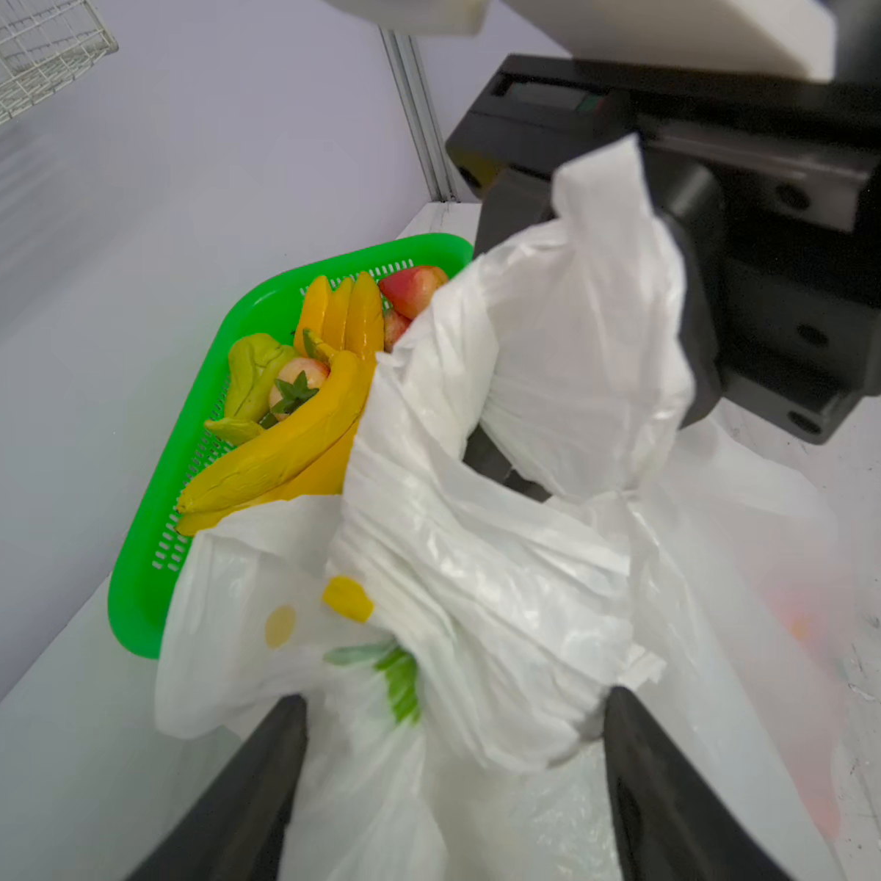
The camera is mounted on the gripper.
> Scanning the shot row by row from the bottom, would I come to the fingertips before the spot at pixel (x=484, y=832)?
No.
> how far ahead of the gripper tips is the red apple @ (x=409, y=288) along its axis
Along the gripper's pointing direction, the red apple @ (x=409, y=288) lies ahead of the fingertips by 42.4 centimeters.
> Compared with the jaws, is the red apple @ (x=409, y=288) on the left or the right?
To grasp the red apple @ (x=409, y=288), the jaws have to slide left.
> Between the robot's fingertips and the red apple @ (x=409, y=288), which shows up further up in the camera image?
In the camera image, the red apple @ (x=409, y=288) appears further up.
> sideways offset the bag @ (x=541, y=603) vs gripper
The lateral offset of the bag @ (x=541, y=603) from the gripper fingertips is 1.5 centimeters to the right.
